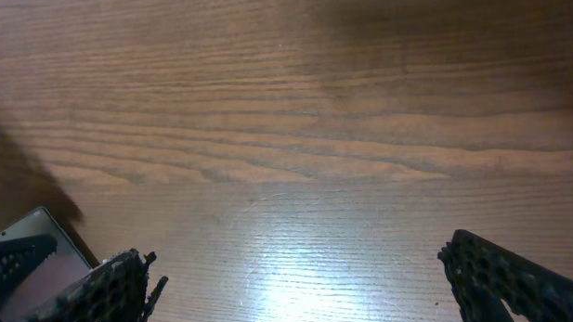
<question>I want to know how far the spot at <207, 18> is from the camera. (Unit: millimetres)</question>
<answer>271 mm</answer>
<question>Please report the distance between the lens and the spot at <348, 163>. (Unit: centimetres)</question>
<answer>25 cm</answer>
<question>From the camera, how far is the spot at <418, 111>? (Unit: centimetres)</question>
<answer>24 cm</answer>
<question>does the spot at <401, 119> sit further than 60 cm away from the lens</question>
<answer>no</answer>
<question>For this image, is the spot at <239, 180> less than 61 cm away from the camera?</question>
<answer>yes</answer>
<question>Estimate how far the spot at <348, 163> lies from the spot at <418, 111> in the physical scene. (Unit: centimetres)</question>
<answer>7 cm</answer>
